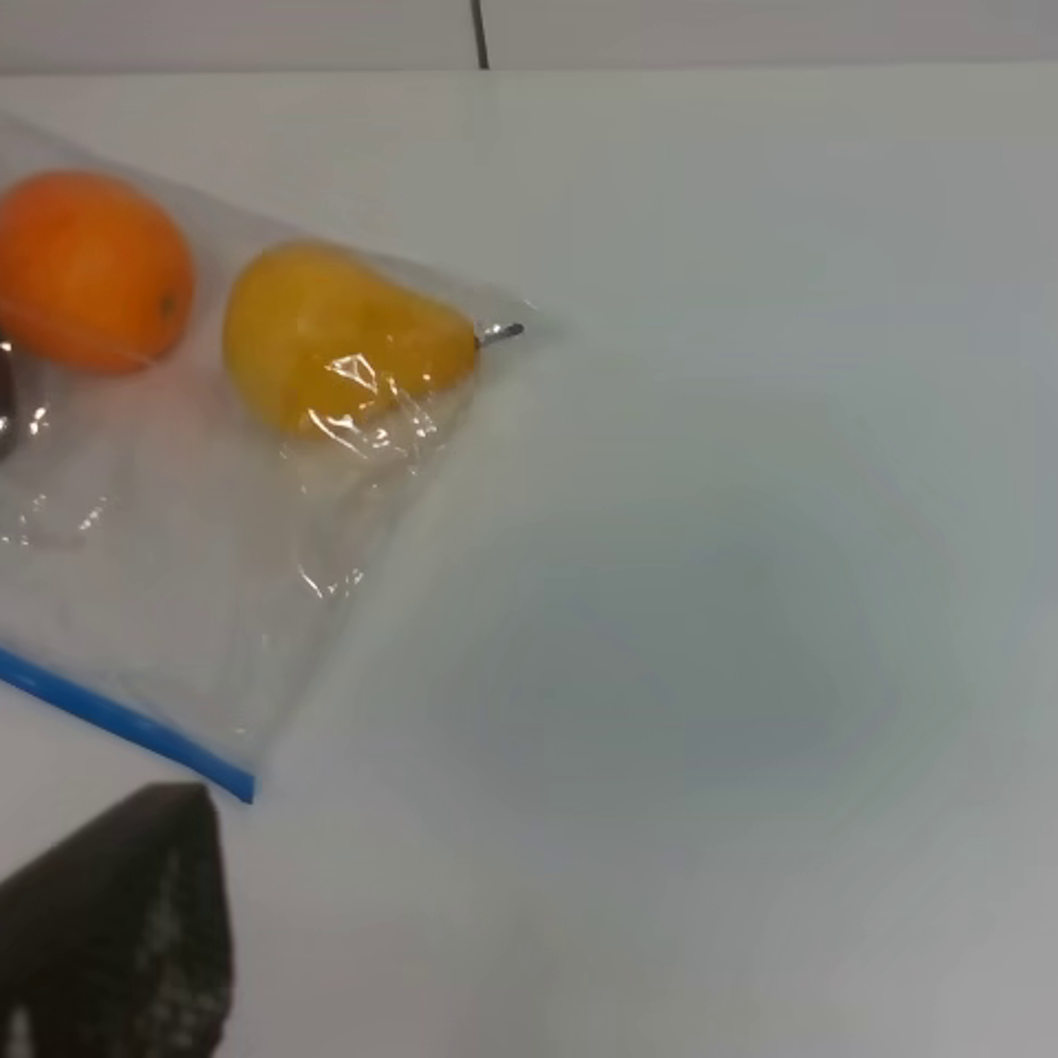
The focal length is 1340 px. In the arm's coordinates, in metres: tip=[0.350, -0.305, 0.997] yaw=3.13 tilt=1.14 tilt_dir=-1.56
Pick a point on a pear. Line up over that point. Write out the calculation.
Pear: pixel (329, 336)
Going straight down, the gripper lands: below the image
Gap right in the image ≈ -0.131 m
Gap up in the image ≈ 0.333 m
Image right, in the arm's axes = (cos(yaw), sin(yaw)) = (cos(3.13), sin(3.13)) = (-1.000, 0.012)
Image up, in the arm's axes = (-sin(yaw), cos(yaw)) = (-0.012, -1.000)
Move = gap right × image right + gap up × image up = -0.131 × (-1.000, 0.012) + 0.333 × (-0.012, -1.000) = (0.127, -0.335) m
Target = tip + move = (0.350, -0.305) + (0.127, -0.335) = (0.477, -0.640) m
Length of the move = √(0.127² + (-0.335)²) = 0.358 m
Lined up before the move (within 0.02 m)? 0.358 ≥ 0.02, so no
